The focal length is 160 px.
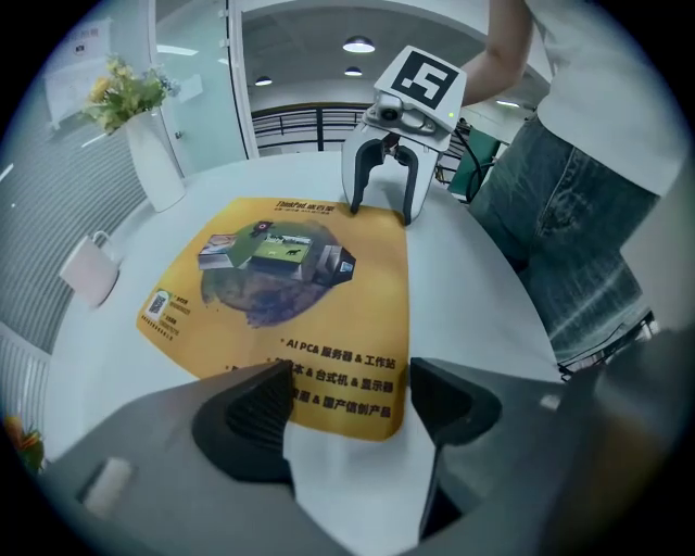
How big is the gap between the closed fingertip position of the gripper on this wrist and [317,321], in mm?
42

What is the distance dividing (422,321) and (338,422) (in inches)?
3.90

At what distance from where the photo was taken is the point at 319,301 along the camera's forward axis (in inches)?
5.34

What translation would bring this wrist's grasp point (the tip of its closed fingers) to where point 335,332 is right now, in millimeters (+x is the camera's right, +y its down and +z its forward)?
(-20, -13, 11)

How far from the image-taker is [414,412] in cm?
8.9

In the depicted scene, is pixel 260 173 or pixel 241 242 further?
pixel 260 173

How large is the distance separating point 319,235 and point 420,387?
0.172m

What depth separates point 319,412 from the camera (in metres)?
0.088

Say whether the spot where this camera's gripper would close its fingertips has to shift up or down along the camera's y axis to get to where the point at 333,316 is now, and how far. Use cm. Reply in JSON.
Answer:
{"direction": "up", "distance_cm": 2.4}

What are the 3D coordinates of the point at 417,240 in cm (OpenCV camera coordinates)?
(8.1, -4.8, 19.0)

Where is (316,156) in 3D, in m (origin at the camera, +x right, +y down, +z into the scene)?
(-0.095, -0.340, 0.385)

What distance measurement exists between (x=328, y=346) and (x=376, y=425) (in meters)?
0.063

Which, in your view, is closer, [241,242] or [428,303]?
[428,303]

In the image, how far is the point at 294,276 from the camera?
0.490 ft

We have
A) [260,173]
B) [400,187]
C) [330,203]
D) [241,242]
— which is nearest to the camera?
[241,242]

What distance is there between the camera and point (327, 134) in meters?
1.460

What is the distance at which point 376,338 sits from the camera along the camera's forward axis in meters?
0.120

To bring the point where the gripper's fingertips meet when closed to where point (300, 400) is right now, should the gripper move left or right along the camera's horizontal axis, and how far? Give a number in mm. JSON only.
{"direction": "left", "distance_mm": 41}

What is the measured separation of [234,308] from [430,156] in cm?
25.7

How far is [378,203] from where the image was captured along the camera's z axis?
0.236 m

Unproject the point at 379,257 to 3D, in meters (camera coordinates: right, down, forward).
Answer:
(0.030, -0.023, 0.169)

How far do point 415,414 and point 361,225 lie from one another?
7.76 inches

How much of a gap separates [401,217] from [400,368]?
0.190m

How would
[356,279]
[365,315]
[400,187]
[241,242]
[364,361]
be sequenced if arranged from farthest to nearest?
[400,187], [241,242], [356,279], [365,315], [364,361]

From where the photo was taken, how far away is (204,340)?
4.18 inches

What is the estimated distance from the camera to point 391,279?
0.502 feet
